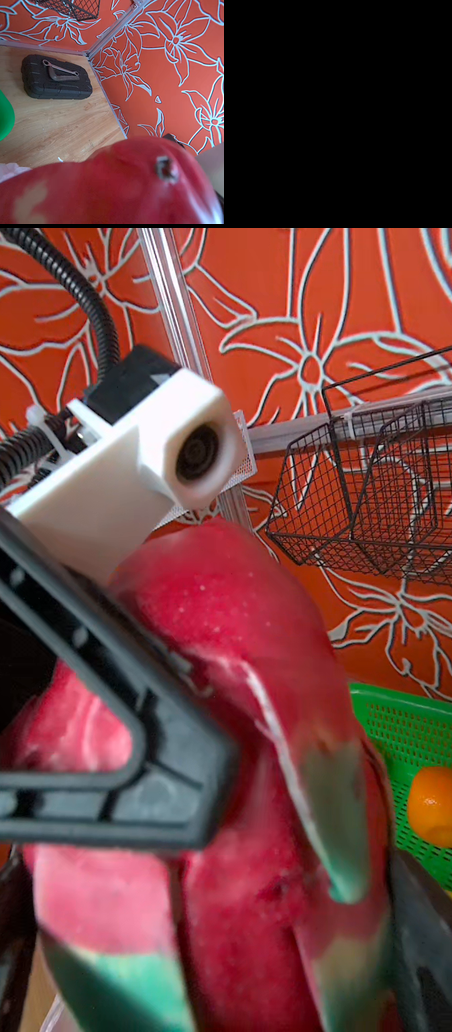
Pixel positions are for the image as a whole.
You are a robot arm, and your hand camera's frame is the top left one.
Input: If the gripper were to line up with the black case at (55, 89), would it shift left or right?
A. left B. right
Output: A. left
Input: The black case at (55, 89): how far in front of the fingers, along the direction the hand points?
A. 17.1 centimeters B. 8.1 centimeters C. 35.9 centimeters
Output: C. 35.9 centimeters
